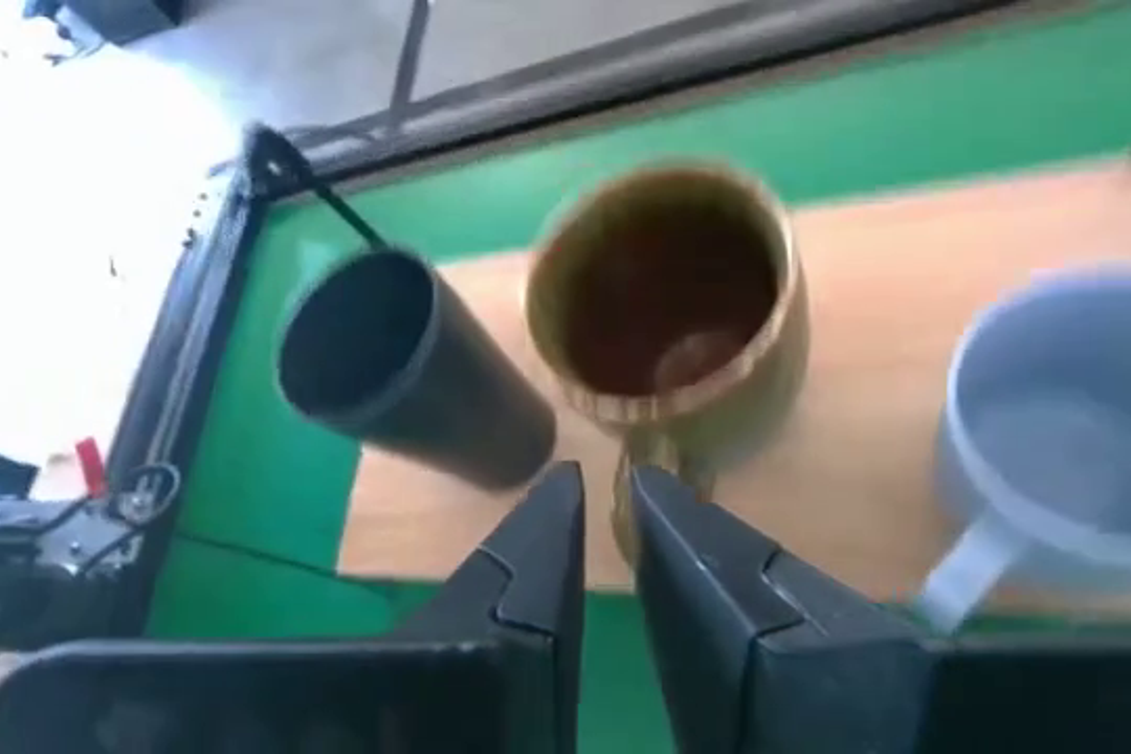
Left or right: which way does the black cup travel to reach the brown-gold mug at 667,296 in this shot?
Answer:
right
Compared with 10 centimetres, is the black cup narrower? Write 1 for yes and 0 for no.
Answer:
1
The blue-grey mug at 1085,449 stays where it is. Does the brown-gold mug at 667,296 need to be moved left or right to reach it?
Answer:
right
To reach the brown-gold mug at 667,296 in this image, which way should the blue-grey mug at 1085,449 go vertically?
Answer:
up
